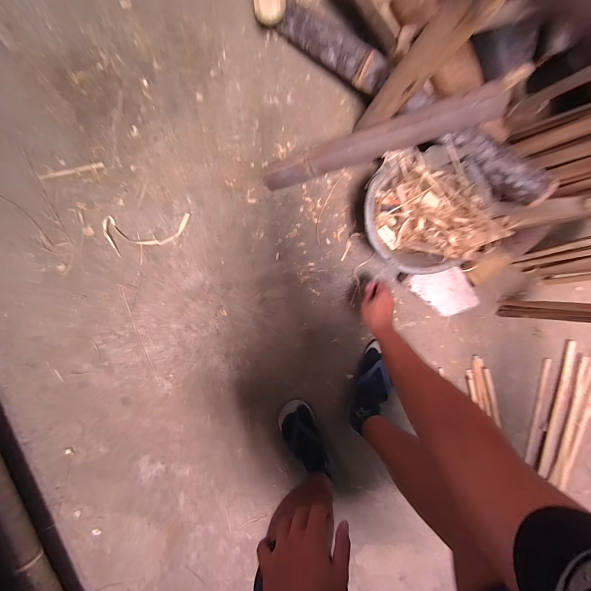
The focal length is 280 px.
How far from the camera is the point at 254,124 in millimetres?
704

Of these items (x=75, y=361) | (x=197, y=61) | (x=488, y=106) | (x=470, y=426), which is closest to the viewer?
(x=470, y=426)

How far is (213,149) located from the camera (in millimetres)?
715

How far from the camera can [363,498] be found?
3.064 ft

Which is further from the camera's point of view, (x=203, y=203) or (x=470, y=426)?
(x=203, y=203)

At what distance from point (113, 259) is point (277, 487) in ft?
2.809

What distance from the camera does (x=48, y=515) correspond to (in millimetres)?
855

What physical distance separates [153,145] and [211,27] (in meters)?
0.310

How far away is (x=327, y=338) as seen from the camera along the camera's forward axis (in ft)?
2.697

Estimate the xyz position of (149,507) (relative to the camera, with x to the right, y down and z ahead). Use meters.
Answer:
(-0.468, 0.678, 0.884)

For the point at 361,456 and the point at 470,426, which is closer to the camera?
the point at 470,426

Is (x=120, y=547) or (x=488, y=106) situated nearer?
(x=488, y=106)

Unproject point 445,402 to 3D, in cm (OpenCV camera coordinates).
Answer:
(21.5, 15.3, 39.7)

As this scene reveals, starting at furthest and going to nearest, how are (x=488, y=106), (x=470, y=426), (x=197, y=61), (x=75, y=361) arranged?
(x=75, y=361), (x=197, y=61), (x=488, y=106), (x=470, y=426)

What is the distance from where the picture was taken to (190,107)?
2.300 feet

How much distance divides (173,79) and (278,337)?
0.719m

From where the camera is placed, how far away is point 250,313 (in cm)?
77.8

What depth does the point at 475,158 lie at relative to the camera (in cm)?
56.3

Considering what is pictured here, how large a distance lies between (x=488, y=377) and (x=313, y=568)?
73.4 centimetres

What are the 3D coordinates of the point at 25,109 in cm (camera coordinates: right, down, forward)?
(-68.8, -47.4, 70.5)

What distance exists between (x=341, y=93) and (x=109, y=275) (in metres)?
0.785

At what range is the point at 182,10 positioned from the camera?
65.6 cm

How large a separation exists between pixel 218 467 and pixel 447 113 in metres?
1.079
